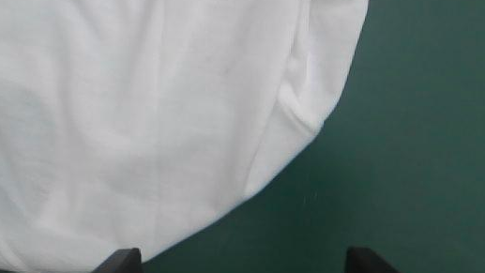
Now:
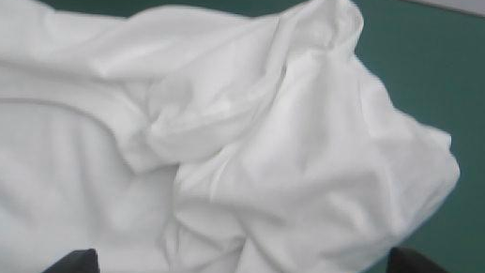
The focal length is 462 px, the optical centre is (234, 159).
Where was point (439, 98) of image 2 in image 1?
out of view
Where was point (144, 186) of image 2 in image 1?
out of view
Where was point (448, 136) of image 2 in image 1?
out of view
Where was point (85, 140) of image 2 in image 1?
out of view
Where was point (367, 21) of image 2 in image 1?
out of view
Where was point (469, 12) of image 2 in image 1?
out of view
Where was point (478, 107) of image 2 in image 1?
out of view
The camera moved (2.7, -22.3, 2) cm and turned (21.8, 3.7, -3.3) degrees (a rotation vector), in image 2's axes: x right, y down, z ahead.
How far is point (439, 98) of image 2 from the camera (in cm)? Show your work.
In image 1: out of view, so can't triangulate
Depth by eye: about 33.1 cm
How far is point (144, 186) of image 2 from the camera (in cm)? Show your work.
In image 1: out of view, so can't triangulate
Depth by eye: about 31.7 cm
